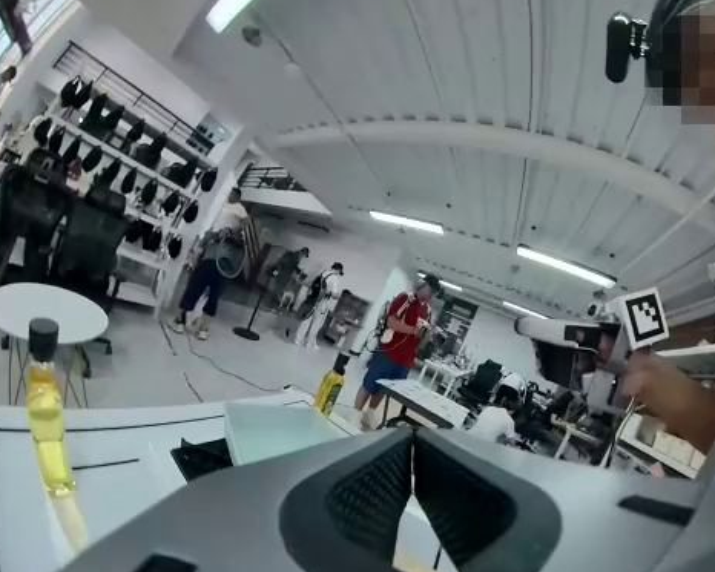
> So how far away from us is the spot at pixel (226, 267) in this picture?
approx. 247 centimeters
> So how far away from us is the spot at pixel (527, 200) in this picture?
approx. 207 centimeters
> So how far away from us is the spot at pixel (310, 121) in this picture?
approx. 275 centimeters
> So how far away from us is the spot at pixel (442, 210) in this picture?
approx. 329 centimeters
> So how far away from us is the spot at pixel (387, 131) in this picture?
approx. 213 centimeters
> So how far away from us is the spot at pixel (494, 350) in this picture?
approx. 401 centimeters
